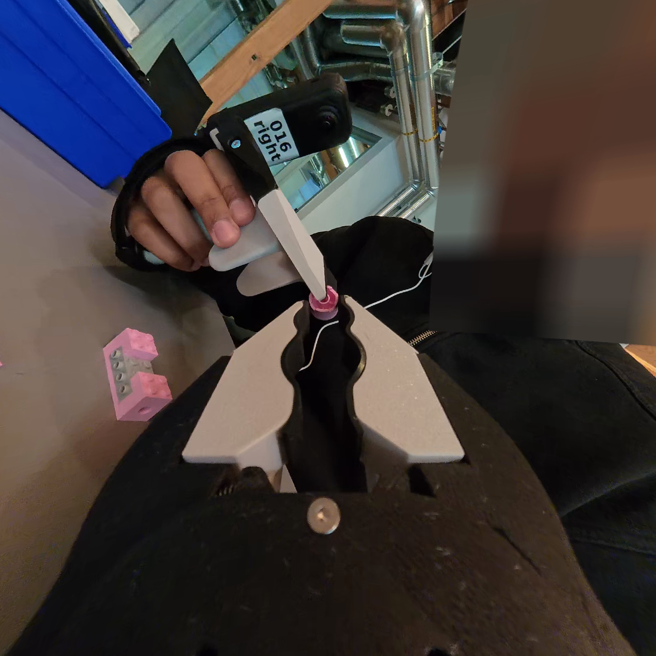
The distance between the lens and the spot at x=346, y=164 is 408.4 cm.
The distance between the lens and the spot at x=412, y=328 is 28.7 cm.
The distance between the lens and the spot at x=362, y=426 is 7.1 cm.
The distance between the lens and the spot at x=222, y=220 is 15.7 cm.
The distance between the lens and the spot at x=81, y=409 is 12.6 cm.
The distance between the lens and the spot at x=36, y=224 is 18.4 cm.
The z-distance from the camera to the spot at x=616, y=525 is 18.8 cm.
